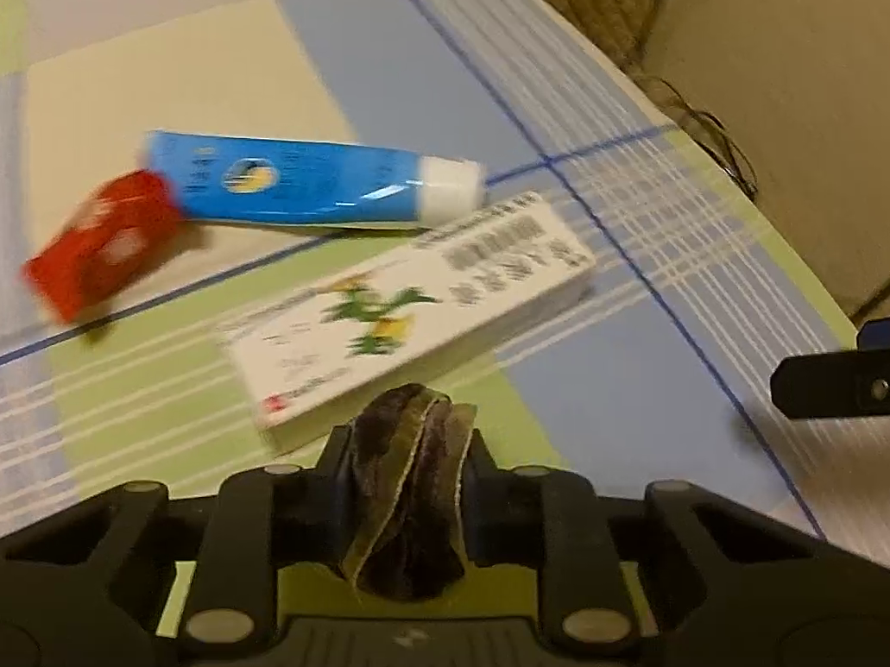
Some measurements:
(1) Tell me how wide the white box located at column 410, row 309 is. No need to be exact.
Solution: 42 mm
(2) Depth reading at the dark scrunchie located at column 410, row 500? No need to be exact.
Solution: 121 mm
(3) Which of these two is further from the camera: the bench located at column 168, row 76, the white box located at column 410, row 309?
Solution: The bench
